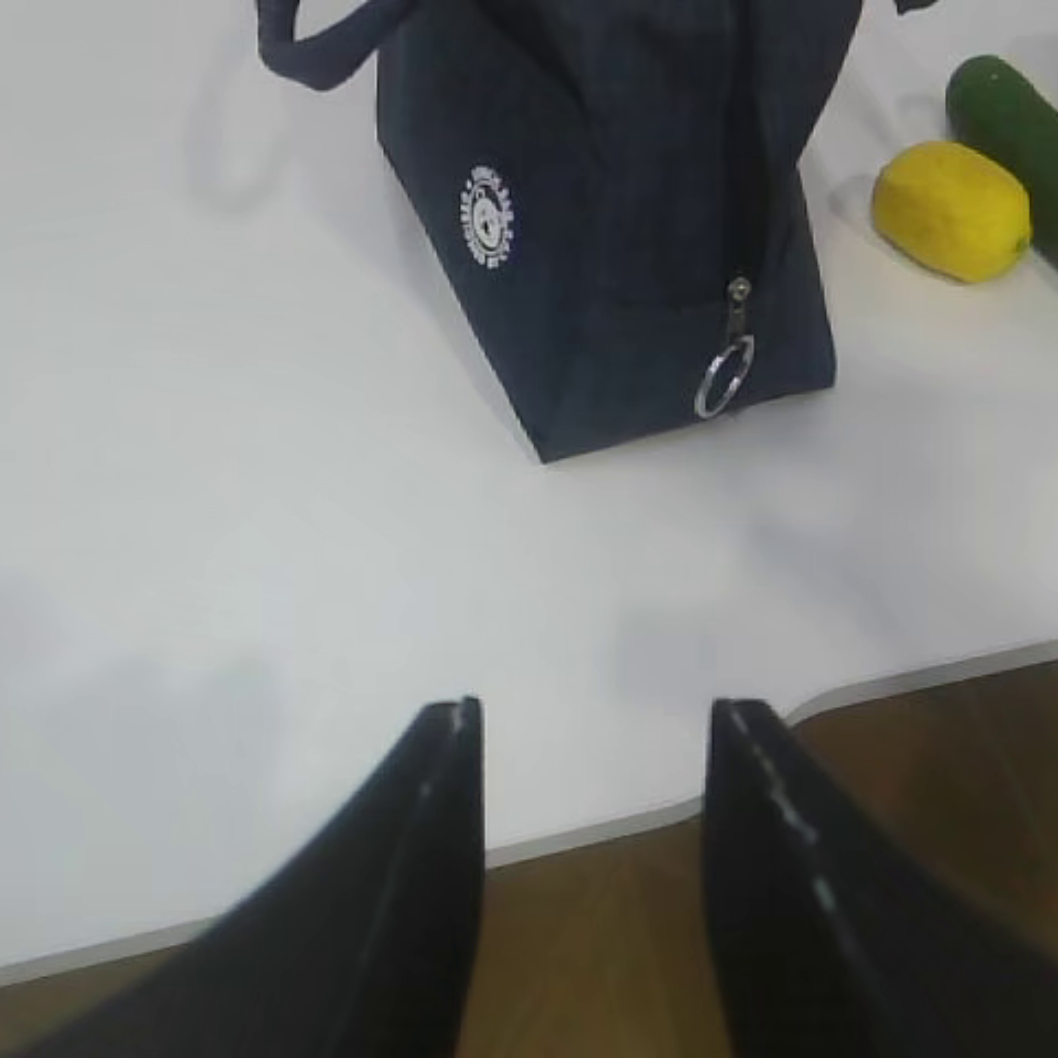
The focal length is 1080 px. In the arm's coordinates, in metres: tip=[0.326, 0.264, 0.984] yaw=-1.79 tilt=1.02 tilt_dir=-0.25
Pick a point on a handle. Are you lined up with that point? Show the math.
Handle: pixel (322, 60)
Going straight down, the gripper lands: below the picture
Error right in the picture: about -0.078 m
Error up in the picture: about 0.258 m
Picture right, in the arm's axes = (cos(yaw), sin(yaw)) = (cos(-1.79), sin(-1.79)) = (-0.217, -0.976)
Picture up, in the arm's axes = (-sin(yaw), cos(yaw)) = (0.976, -0.217)
Move = error right * picture right + error up * picture up = -0.078 * (-0.217, -0.976) + 0.258 * (0.976, -0.217) = (0.269, 0.020) m
Goal = tip + move = (0.326, 0.264) + (0.269, 0.020) = (0.595, 0.284) m
Distance to move = sqrt(0.269^2 + 0.020^2) = 0.270 m
Lined up (within 0.02 m)? 0.270 >= 0.02, so no
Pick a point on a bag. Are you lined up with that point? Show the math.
Bag: pixel (591, 153)
Going straight down, the gripper lands: below the picture
Error right in the picture: about 0.004 m
Error up in the picture: about 0.215 m
Picture right, in the arm's axes = (cos(yaw), sin(yaw)) = (cos(-1.79), sin(-1.79)) = (-0.217, -0.976)
Picture up, in the arm's axes = (-sin(yaw), cos(yaw)) = (0.976, -0.217)
Move = error right * picture right + error up * picture up = 0.004 * (-0.217, -0.976) + 0.215 * (0.976, -0.217) = (0.209, -0.051) m
Goal = tip + move = (0.326, 0.264) + (0.209, -0.051) = (0.535, 0.213) m
Distance to move = sqrt(0.209^2 + (-0.051)^2) = 0.215 m
Lined up (within 0.02 m)? 0.215 >= 0.02, so no
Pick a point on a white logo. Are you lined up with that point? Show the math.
White logo: pixel (490, 221)
Going straight down, the gripper lands: below the picture
Error right in the picture: about -0.027 m
Error up in the picture: about 0.246 m
Picture right, in the arm's axes = (cos(yaw), sin(yaw)) = (cos(-1.79), sin(-1.79)) = (-0.217, -0.976)
Picture up, in the arm's axes = (-sin(yaw), cos(yaw)) = (0.976, -0.217)
Move = error right * picture right + error up * picture up = -0.027 * (-0.217, -0.976) + 0.246 * (0.976, -0.217) = (0.246, -0.027) m
Goal = tip + move = (0.326, 0.264) + (0.246, -0.027) = (0.572, 0.237) m
Distance to move = sqrt(0.246^2 + (-0.027)^2) = 0.247 m
Lined up (within 0.02 m)? 0.247 >= 0.02, so no
